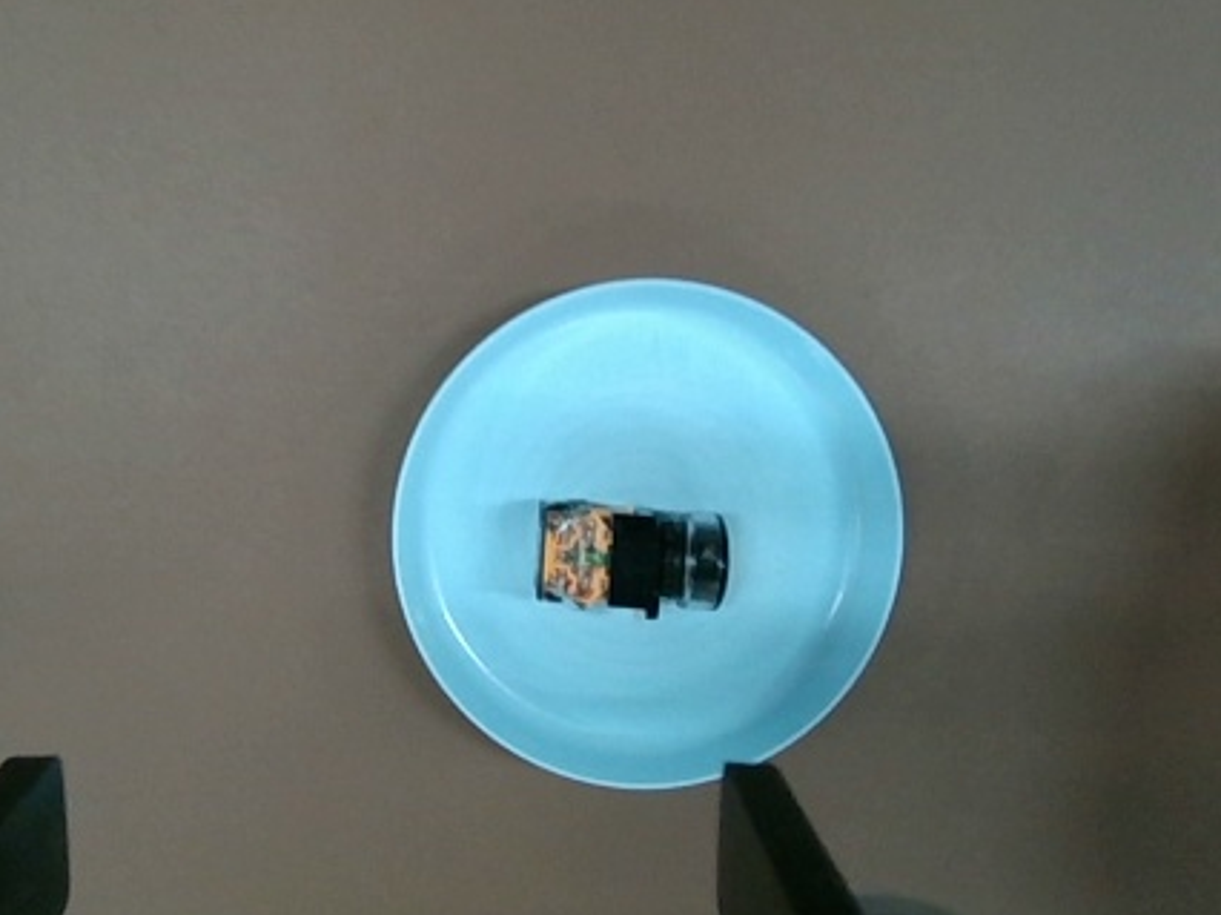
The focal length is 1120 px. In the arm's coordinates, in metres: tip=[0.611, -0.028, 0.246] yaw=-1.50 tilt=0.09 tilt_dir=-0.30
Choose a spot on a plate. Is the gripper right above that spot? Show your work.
Plate: at (654, 377)
Where the gripper would land: (414, 569)
Offset right in the image ≈ 0.090 m
Offset up in the image ≈ 0.069 m
Image right, in the arm's axes = (cos(yaw), sin(yaw)) = (cos(-1.50), sin(-1.50)) = (0.071, -0.997)
Image up, in the arm's axes = (-sin(yaw), cos(yaw)) = (0.997, 0.071)
Move = offset right × image right + offset up × image up = 0.090 × (0.071, -0.997) + 0.069 × (0.997, 0.071) = (0.075, -0.085) m
Target = tip + move = (0.611, -0.028) + (0.075, -0.085) = (0.686, -0.113) m
Length of the move = √(0.075² + (-0.085)²) = 0.113 m
Lined up (within 0.02 m)? 0.113 ≥ 0.02, so no
